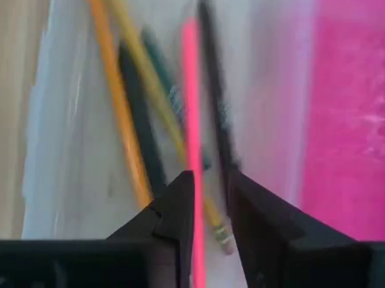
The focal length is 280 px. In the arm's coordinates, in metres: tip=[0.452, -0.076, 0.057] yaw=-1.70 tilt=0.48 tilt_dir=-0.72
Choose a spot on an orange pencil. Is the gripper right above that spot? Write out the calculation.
Orange pencil: at (118, 105)
Where the gripper would land: (174, 168)
Gap right in the picture: about -0.032 m
Gap up in the picture: about 0.036 m
Picture right, in the arm's axes = (cos(yaw), sin(yaw)) = (cos(-1.70), sin(-1.70)) = (-0.129, -0.992)
Picture up, in the arm's axes = (-sin(yaw), cos(yaw)) = (0.992, -0.129)
Move = gap right * picture right + gap up * picture up = -0.032 * (-0.129, -0.992) + 0.036 * (0.992, -0.129) = (0.040, 0.027) m
Target = tip + move = (0.452, -0.076) + (0.040, 0.027) = (0.492, -0.049) m
Distance to move = sqrt(0.040^2 + 0.027^2) = 0.048 m
Lined up (within 0.02 m)? 0.048 >= 0.02, so no
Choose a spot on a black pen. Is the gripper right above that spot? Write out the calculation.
Black pen: at (218, 105)
Where the gripper would land: (174, 168)
Gap right in the picture: about 0.025 m
Gap up in the picture: about 0.038 m
Picture right, in the arm's axes = (cos(yaw), sin(yaw)) = (cos(-1.70), sin(-1.70)) = (-0.129, -0.992)
Picture up, in the arm's axes = (-sin(yaw), cos(yaw)) = (0.992, -0.129)
Move = gap right * picture right + gap up * picture up = 0.025 * (-0.129, -0.992) + 0.038 * (0.992, -0.129) = (0.034, -0.030) m
Target = tip + move = (0.452, -0.076) + (0.034, -0.030) = (0.486, -0.106) m
Distance to move = sqrt(0.034^2 + (-0.030)^2) = 0.045 m
Lined up (within 0.02 m)? 0.045 >= 0.02, so no
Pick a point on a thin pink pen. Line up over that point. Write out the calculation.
Thin pink pen: at (192, 105)
Where the gripper would land: (174, 168)
Gap right in the picture: about 0.010 m
Gap up in the picture: about 0.038 m
Picture right, in the arm's axes = (cos(yaw), sin(yaw)) = (cos(-1.70), sin(-1.70)) = (-0.129, -0.992)
Picture up, in the arm's axes = (-sin(yaw), cos(yaw)) = (0.992, -0.129)
Move = gap right * picture right + gap up * picture up = 0.010 * (-0.129, -0.992) + 0.038 * (0.992, -0.129) = (0.036, -0.015) m
Target = tip + move = (0.452, -0.076) + (0.036, -0.015) = (0.488, -0.091) m
Distance to move = sqrt(0.036^2 + (-0.015)^2) = 0.039 m
Lined up already (within 0.02 m)? 0.039 >= 0.02, so no
